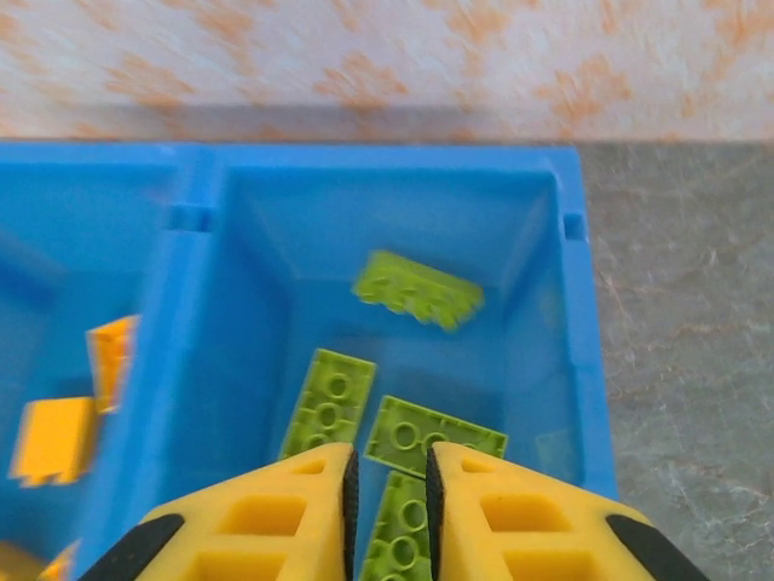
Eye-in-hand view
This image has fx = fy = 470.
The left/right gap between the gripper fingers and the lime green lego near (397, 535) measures 0.2 cm to the right.
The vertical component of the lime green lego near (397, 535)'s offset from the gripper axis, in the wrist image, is 12.5 cm down.
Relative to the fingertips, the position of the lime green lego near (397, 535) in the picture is lower.
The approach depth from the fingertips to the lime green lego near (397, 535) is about 7.5 cm.
